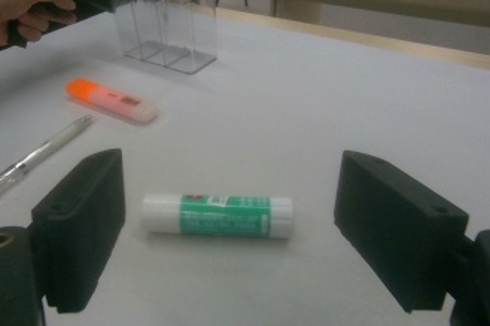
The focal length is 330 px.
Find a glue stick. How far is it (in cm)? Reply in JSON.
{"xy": [176, 213], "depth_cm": 20.4}
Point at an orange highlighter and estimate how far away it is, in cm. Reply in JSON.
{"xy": [85, 91], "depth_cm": 35.5}
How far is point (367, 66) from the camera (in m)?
0.38
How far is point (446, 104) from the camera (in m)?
0.32
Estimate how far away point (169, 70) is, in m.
0.41
